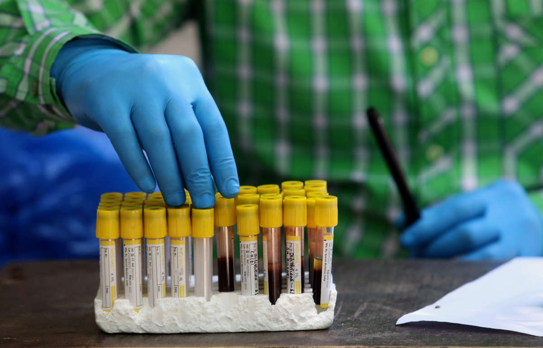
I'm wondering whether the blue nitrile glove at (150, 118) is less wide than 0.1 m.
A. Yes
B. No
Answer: A
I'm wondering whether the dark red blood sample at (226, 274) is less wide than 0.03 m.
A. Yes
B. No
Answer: A
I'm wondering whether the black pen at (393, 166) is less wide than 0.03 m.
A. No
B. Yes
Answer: B
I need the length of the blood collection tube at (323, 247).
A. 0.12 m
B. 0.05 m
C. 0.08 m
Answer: C
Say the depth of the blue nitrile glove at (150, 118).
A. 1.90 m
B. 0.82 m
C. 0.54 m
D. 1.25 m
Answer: C
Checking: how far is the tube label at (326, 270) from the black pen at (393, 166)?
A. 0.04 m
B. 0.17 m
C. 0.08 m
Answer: B
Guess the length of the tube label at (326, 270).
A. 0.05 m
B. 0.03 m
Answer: A
